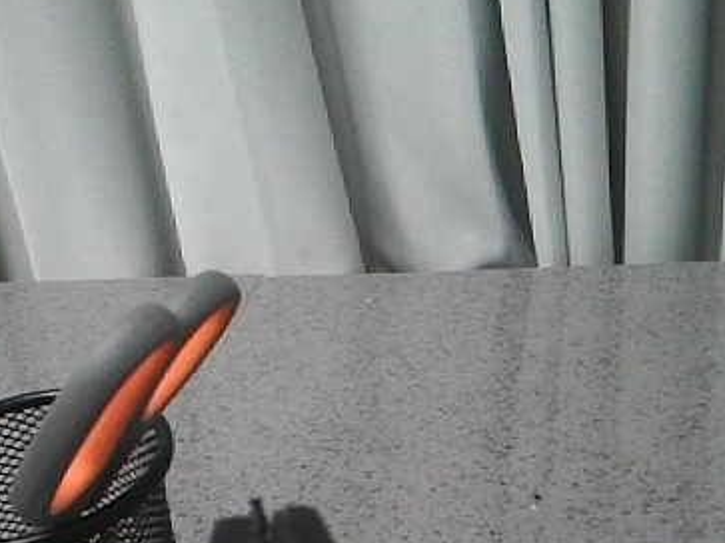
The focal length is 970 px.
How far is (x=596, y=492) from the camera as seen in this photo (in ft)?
1.368

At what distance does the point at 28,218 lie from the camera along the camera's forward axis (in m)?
0.691

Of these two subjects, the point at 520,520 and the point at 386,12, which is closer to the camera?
the point at 520,520

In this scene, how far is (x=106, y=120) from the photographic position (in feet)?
2.200

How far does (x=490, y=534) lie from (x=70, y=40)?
43.6cm

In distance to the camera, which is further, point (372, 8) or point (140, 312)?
point (372, 8)

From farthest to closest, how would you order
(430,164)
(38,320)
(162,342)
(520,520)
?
(430,164) > (38,320) > (520,520) > (162,342)

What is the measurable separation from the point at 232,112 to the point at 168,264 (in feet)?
0.454

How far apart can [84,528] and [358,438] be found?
222 mm

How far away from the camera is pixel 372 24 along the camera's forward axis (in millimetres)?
650

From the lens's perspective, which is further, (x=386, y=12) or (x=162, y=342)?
(x=386, y=12)

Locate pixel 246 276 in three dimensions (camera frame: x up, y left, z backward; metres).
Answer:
(-0.003, 0.081, -0.677)

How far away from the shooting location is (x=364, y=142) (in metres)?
0.682

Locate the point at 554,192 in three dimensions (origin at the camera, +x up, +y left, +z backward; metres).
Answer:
(0.051, -0.124, -0.658)

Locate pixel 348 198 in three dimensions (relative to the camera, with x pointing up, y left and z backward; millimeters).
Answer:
(50, 10, -683)

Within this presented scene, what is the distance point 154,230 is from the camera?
70.5 cm

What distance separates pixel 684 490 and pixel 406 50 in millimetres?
349

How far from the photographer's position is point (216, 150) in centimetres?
65.3

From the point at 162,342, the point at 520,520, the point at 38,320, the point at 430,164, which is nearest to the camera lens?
the point at 162,342

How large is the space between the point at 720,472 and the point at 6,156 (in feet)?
1.623

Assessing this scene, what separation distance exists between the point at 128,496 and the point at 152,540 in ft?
0.078

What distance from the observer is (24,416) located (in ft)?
1.088

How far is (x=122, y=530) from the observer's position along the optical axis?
0.273 metres
